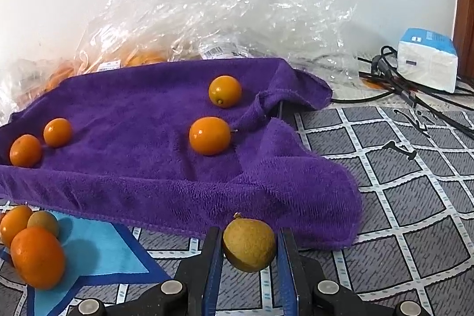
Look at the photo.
Depth of the purple towel located at (129, 167) from the viewer? Reply in plain English.
Answer: The estimated depth of the purple towel located at (129, 167) from the camera is 215 millimetres.
Depth of the small brownish-green fruit located at (248, 239) from the viewer? Reply in plain English.
Answer: The estimated depth of the small brownish-green fruit located at (248, 239) from the camera is 107 millimetres.
For a 10 millimetres opening, is the small brownish-green fruit located at (248, 239) narrow enough? Return a boolean.
Answer: False
